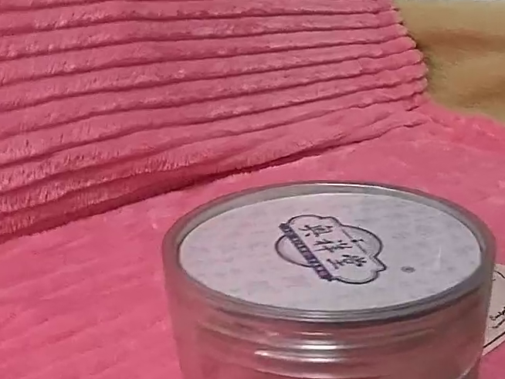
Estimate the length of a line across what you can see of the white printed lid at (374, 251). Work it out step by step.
Actual size ≈ 7.2 cm
Endpoints: (177, 251), (491, 251)
Apparent size = 491 − 177 = 314 px
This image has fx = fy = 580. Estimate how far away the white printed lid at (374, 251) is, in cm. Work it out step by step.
Distance from the camera = focal length × actual size ÷ apparent size = 580 × 7.2 ÷ 314 = 13.3 cm
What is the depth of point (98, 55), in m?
0.356
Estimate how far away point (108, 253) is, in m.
0.319
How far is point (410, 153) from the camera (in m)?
0.481
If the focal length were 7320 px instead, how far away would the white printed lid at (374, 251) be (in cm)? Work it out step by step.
Distance from the camera = focal length × actual size ÷ apparent size = 7320 × 7.2 ÷ 314 = 167.8 cm
